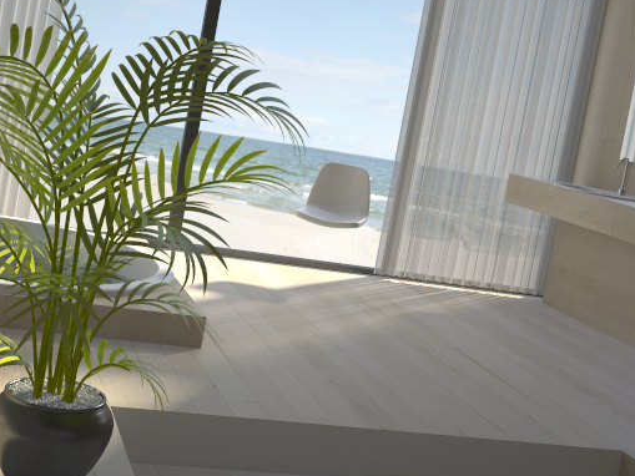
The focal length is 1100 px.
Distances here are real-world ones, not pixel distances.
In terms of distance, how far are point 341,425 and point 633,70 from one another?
381 centimetres

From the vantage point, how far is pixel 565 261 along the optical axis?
6.82 meters

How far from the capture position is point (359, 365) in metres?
4.53

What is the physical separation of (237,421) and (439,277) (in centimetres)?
348

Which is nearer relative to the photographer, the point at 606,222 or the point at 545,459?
the point at 545,459

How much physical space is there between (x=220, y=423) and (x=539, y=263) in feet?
12.9

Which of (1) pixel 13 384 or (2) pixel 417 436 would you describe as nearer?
(1) pixel 13 384

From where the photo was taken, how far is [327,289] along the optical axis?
20.0ft

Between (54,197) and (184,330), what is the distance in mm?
1844

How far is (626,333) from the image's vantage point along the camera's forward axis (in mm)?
6144

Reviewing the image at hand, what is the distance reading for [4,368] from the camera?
3.61 m

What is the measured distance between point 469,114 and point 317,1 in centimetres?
1029

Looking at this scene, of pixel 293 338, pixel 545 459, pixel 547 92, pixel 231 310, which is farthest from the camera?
pixel 547 92

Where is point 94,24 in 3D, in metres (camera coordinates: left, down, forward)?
(3.29, -3.15, 16.04)

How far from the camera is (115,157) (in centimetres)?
277

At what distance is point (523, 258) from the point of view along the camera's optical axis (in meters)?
7.02

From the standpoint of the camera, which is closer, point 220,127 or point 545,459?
point 545,459

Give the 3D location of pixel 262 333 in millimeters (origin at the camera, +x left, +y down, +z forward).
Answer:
(236, 407, 4778)

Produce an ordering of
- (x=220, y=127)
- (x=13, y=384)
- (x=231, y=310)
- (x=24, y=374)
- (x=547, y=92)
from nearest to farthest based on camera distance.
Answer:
(x=13, y=384) → (x=24, y=374) → (x=231, y=310) → (x=547, y=92) → (x=220, y=127)

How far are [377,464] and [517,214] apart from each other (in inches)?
139

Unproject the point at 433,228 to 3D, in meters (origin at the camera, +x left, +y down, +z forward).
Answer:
(-0.71, -0.06, 6.79)

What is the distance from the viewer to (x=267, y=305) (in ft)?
17.6

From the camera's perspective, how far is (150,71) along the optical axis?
2.69 metres
